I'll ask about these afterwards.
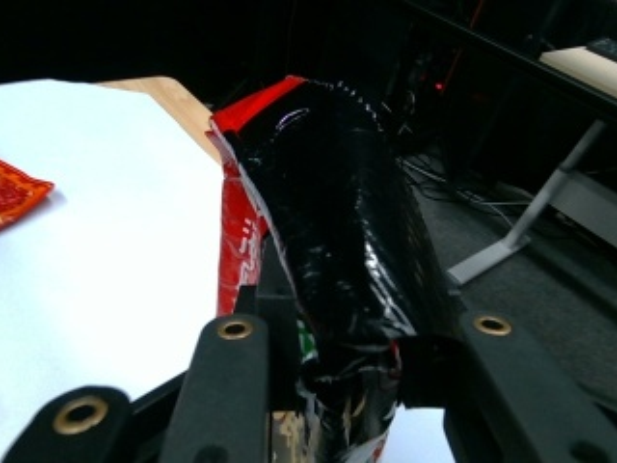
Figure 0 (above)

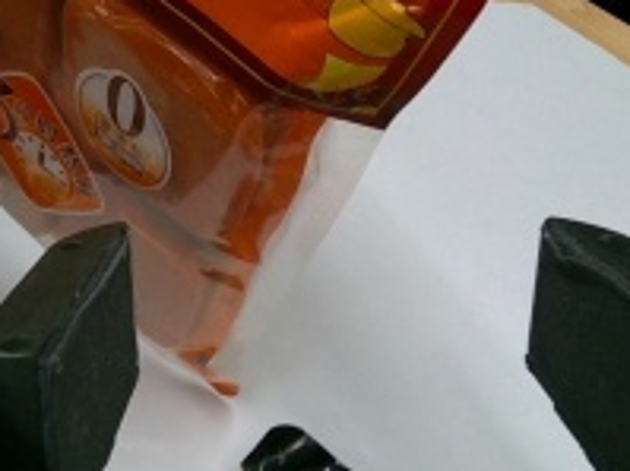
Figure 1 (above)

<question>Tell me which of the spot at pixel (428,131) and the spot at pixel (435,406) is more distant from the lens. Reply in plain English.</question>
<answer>Of the two, the spot at pixel (428,131) and the spot at pixel (435,406), the farther is the spot at pixel (428,131).</answer>
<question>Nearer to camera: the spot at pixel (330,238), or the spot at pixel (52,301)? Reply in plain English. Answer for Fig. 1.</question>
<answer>Of the spot at pixel (330,238) and the spot at pixel (52,301), nearest the camera position is the spot at pixel (52,301).</answer>
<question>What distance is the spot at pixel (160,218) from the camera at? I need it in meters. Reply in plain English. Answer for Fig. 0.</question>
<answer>Along the camera's viewing axis, the spot at pixel (160,218) is 0.42 meters out.</answer>
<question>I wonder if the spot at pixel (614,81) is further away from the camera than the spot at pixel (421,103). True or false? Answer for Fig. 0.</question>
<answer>False.</answer>
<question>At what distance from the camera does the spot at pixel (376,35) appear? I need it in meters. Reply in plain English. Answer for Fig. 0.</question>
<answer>The spot at pixel (376,35) lies at roughly 1.45 meters from the camera.</answer>
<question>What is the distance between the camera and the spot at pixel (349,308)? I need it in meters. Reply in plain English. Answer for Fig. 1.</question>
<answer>The camera sees the spot at pixel (349,308) at a depth of 0.32 meters.</answer>
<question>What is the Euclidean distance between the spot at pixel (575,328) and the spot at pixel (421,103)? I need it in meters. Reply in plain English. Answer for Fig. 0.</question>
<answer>The vector from the spot at pixel (575,328) to the spot at pixel (421,103) has a length of 1.10 meters.</answer>
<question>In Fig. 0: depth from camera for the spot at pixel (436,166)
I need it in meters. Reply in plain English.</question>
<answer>The camera sees the spot at pixel (436,166) at a depth of 2.00 meters.</answer>
